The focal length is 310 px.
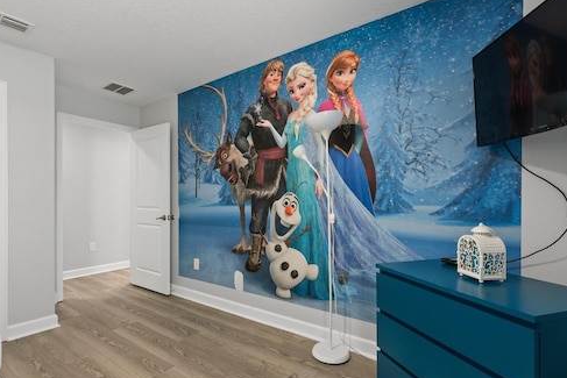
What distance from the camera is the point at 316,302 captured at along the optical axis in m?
2.53

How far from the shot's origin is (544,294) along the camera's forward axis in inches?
49.8

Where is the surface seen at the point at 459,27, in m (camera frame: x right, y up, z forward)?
(1.07, 0.99, 1.96)

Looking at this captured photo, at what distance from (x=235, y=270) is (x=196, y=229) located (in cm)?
72

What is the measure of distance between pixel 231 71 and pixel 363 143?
5.26 ft

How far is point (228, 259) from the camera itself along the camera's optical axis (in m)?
3.11

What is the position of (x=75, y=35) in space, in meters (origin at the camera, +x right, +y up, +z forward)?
(-1.62, 1.19, 2.33)

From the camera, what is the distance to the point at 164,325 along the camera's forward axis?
269 centimetres

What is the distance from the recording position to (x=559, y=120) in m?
1.40

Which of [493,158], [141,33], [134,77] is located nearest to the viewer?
[493,158]

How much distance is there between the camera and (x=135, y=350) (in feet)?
7.23

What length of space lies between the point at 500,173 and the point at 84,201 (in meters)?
4.93

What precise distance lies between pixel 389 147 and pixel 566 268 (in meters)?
1.15

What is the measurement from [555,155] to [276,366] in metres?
2.04

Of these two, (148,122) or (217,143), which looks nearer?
(217,143)

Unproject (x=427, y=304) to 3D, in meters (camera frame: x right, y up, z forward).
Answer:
(0.66, -0.53, 1.45)

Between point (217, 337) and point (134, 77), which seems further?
point (134, 77)

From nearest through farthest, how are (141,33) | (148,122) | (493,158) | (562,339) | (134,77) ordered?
1. (562,339)
2. (493,158)
3. (141,33)
4. (134,77)
5. (148,122)

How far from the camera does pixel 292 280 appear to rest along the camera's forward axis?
2625mm

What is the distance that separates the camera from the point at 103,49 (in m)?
2.56

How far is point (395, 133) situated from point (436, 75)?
1.39 ft

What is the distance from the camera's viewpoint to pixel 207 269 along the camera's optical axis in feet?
10.7

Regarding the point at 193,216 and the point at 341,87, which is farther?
the point at 193,216
